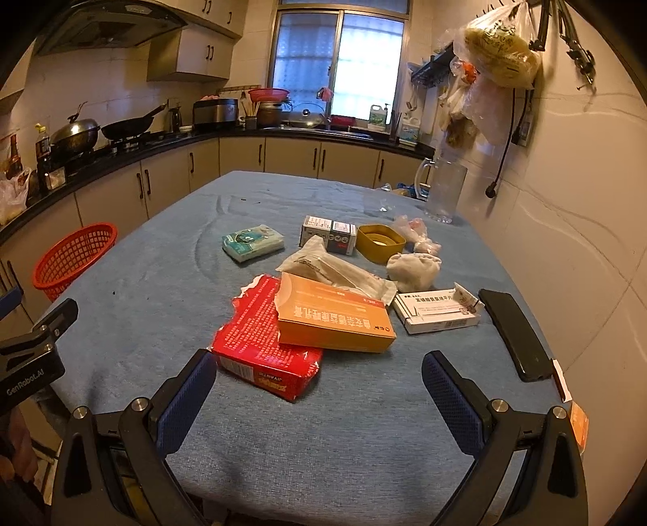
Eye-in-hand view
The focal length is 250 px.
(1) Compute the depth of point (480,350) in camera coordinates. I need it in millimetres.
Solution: 235
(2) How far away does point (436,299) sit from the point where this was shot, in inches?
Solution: 11.0
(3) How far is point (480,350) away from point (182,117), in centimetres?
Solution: 227.1
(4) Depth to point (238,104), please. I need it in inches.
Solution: 61.1
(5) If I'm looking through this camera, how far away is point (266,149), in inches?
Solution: 56.7
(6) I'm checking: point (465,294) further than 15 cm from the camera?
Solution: yes
